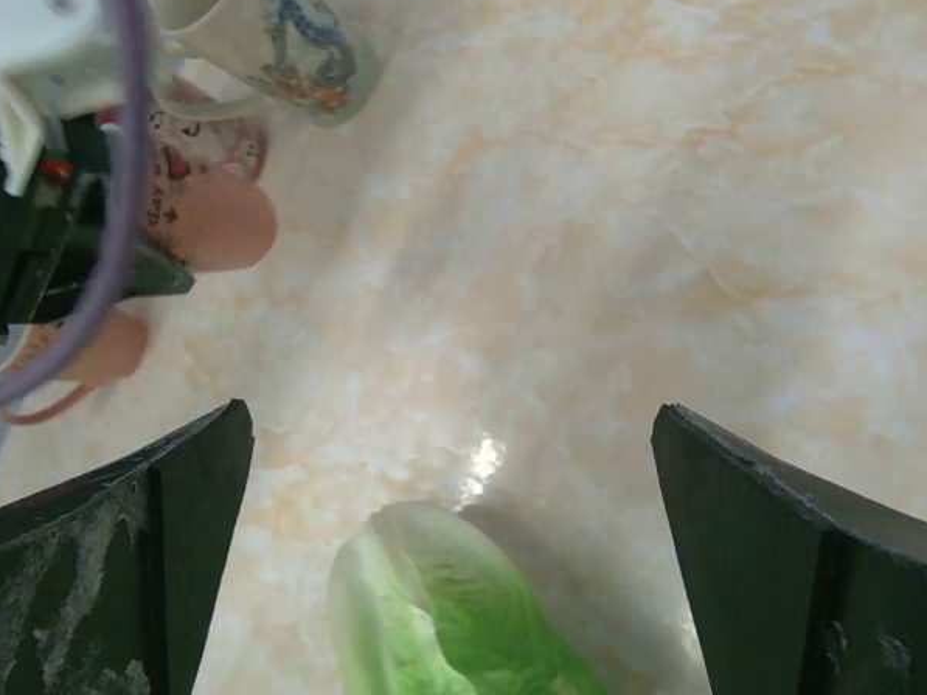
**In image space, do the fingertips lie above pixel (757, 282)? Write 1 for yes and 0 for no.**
0

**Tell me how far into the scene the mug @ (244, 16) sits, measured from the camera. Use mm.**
Approximately 401 millimeters

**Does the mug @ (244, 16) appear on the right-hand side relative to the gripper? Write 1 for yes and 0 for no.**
0

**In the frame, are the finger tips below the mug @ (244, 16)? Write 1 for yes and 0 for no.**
1

